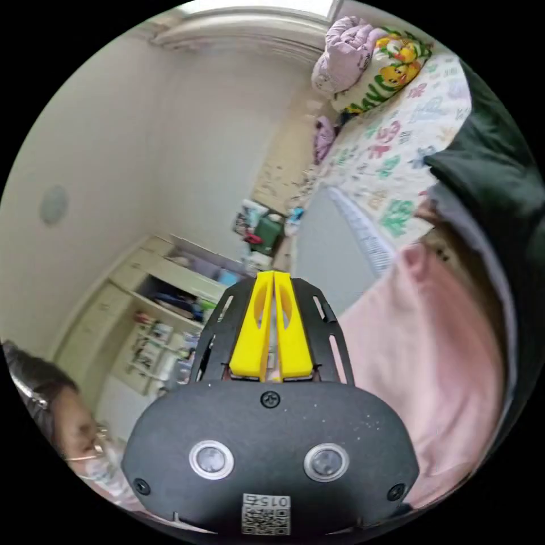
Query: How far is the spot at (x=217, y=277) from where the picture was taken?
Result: 119.5 in
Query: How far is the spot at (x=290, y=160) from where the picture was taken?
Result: 66.5 in
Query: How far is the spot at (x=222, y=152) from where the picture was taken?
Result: 70.4 in
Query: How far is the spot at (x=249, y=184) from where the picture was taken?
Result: 81.1 in
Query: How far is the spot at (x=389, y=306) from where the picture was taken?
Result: 9.6 in
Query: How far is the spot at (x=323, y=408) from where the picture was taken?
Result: 1.6 in
